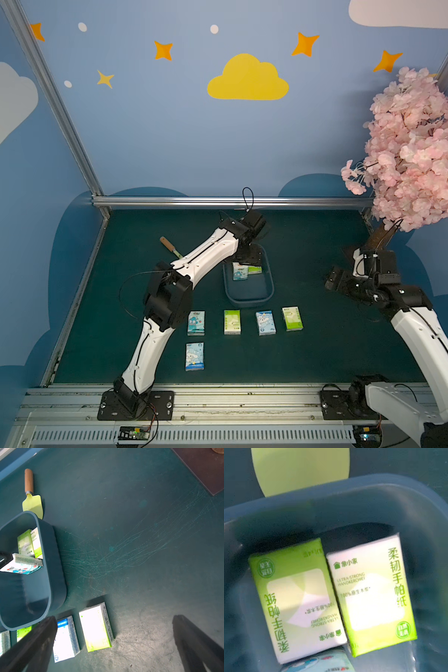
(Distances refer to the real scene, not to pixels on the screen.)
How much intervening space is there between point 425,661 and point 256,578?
0.147 meters

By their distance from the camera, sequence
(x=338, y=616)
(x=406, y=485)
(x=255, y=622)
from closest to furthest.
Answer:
(x=406, y=485), (x=338, y=616), (x=255, y=622)

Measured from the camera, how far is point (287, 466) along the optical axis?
0.544ft

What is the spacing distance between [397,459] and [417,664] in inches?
6.32

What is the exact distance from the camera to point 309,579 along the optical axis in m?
0.146

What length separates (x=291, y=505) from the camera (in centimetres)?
11.7

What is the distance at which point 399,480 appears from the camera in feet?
0.388

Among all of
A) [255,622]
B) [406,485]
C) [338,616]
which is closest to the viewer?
[406,485]

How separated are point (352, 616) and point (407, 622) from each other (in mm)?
41

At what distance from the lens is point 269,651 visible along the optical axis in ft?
0.549

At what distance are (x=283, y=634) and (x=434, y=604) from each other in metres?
0.106

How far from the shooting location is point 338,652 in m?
0.145

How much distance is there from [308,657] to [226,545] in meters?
0.089

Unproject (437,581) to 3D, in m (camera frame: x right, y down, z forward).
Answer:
(0.066, 0.014, 0.140)

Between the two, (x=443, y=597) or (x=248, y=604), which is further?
(x=248, y=604)

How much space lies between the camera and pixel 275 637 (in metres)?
0.142

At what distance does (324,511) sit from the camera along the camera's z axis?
136 mm

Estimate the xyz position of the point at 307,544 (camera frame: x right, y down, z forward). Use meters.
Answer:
(-0.019, -0.009, 0.148)

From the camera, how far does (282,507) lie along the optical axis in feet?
0.380

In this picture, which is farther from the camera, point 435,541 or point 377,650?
point 377,650

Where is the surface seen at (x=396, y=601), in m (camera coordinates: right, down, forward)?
(0.043, 0.028, 0.150)

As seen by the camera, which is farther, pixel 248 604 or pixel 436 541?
pixel 248 604

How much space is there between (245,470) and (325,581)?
100 mm
